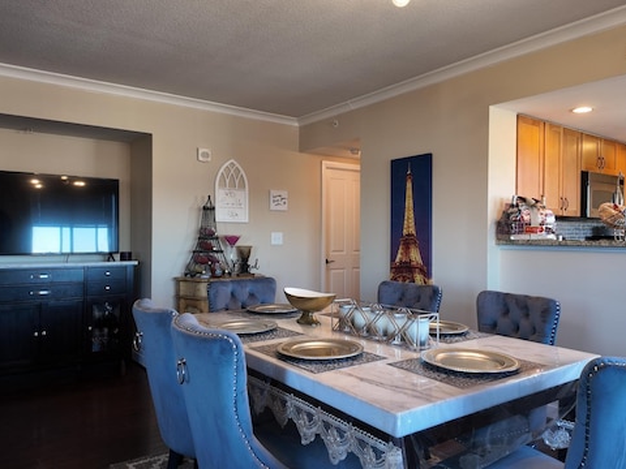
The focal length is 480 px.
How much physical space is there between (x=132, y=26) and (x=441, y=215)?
8.18ft

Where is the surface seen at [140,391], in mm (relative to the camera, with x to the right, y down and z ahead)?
(-1346, 1229, 3792)

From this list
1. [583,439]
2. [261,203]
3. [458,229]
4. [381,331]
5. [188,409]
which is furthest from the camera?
[261,203]

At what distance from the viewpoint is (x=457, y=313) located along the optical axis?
11.8 feet

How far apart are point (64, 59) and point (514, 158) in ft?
11.1

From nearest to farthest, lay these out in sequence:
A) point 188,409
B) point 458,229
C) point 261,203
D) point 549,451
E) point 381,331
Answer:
1. point 188,409
2. point 381,331
3. point 549,451
4. point 458,229
5. point 261,203

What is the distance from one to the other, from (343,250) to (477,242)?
2.49m

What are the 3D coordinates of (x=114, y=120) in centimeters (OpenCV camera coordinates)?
(-172, -99, 421)

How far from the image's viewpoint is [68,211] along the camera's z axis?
4.31 meters

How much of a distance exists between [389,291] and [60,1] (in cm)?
249

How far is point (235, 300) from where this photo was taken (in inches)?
118

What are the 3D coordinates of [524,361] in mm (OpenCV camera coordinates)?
(726, 435, 1604)

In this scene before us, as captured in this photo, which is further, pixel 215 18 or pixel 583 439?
pixel 215 18

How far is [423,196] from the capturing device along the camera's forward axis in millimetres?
3810

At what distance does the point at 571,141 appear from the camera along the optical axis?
4.07 meters

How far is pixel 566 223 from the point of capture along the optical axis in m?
4.51

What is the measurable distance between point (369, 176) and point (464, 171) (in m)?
1.08

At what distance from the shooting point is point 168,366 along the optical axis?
6.18 ft

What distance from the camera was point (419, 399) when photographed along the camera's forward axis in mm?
1219

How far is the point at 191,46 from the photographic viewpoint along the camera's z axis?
325 centimetres

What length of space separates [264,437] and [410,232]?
2.50 m

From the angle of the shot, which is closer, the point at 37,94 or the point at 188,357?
the point at 188,357

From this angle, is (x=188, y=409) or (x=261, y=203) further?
(x=261, y=203)
